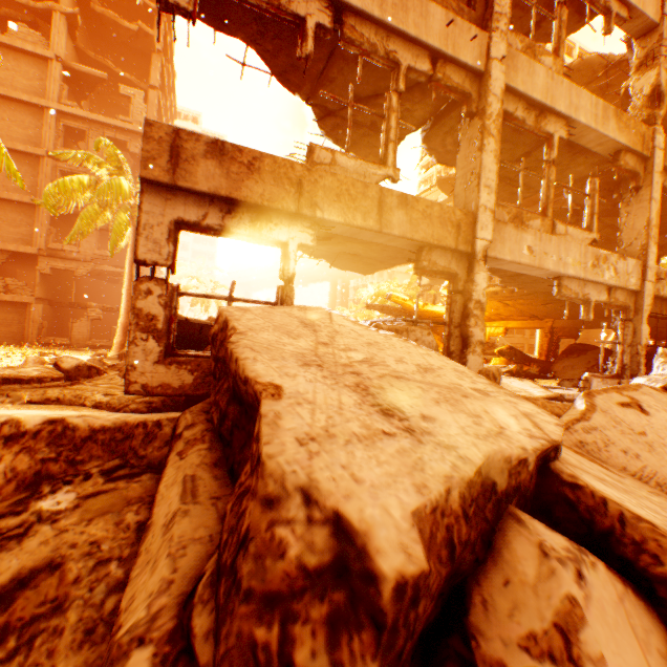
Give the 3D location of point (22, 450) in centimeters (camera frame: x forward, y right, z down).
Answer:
(253, -235, 88)

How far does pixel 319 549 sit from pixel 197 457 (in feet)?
5.01

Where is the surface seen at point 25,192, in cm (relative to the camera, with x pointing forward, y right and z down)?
(2115, -1944, -891)

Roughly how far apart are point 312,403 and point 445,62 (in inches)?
247

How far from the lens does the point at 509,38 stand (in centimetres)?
595

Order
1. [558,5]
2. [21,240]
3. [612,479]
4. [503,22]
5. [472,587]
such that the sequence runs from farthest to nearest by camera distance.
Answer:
1. [21,240]
2. [558,5]
3. [503,22]
4. [612,479]
5. [472,587]

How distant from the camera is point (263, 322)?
2944 millimetres

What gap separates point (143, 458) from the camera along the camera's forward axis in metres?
2.72

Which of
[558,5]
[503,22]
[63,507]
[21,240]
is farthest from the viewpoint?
[21,240]

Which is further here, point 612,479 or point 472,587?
point 612,479

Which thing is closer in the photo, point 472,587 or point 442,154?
point 472,587

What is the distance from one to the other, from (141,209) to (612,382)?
9.38 m

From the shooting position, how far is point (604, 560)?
1.75 metres

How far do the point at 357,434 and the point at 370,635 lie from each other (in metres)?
0.74

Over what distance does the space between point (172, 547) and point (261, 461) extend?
78 cm

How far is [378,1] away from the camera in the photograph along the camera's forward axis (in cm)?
480

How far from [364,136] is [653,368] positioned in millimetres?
7722

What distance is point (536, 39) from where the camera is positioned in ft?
27.5

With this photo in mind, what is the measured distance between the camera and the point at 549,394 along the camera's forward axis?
6143 mm

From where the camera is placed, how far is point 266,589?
1.00 metres

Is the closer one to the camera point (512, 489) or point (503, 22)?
point (512, 489)

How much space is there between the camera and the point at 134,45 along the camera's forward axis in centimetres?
2733

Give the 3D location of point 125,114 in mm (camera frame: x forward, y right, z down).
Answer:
(31433, -19510, -20486)
